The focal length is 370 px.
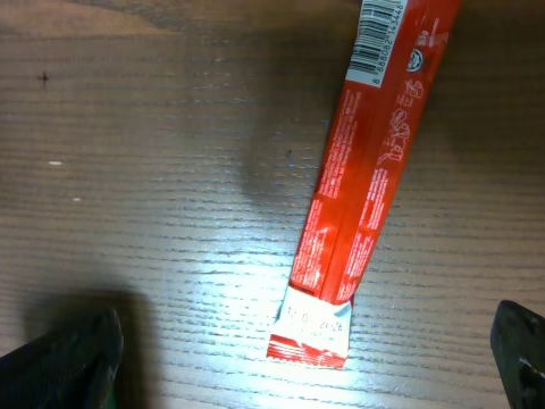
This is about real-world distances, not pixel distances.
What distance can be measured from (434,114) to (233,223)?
0.092m

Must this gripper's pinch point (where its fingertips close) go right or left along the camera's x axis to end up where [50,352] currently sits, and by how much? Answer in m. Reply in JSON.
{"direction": "left", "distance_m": 0.050}

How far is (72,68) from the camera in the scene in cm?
15.8

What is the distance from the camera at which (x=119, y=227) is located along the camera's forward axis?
6.63 inches

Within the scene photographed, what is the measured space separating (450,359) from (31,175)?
0.202 m

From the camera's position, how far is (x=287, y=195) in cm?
15.3

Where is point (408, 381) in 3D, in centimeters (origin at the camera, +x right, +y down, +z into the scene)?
(6.1, 7.9, 16.0)

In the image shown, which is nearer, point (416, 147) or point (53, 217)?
point (416, 147)

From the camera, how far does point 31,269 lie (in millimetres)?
181

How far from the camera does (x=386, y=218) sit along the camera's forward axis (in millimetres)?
147

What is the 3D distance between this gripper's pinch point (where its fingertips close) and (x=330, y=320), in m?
0.056

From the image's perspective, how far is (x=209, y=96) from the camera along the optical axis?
5.91 inches

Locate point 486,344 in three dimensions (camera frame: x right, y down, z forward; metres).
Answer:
(0.092, 0.060, 0.150)

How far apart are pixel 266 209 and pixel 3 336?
0.488 feet

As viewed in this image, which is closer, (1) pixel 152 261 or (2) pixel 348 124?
(2) pixel 348 124

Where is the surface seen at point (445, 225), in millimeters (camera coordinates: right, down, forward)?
(70, 8, 144)

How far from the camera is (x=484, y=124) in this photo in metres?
0.134

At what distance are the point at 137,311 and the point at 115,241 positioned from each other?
3.5 cm

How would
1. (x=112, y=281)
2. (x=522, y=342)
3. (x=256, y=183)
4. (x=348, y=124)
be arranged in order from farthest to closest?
1. (x=112, y=281)
2. (x=256, y=183)
3. (x=348, y=124)
4. (x=522, y=342)

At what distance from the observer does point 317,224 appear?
14.2cm

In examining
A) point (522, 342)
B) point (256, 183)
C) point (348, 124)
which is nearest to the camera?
point (522, 342)

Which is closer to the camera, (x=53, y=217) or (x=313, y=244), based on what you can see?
(x=313, y=244)

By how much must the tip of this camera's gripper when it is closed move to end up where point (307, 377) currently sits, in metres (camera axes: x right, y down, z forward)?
(0.009, 0.045, 0.073)

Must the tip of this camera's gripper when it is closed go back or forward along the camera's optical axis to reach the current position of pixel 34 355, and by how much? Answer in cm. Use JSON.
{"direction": "back", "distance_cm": 2.3}

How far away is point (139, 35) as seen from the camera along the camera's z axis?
0.150 meters

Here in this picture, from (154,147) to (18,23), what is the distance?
0.075 meters

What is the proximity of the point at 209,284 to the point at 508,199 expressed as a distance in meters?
0.129
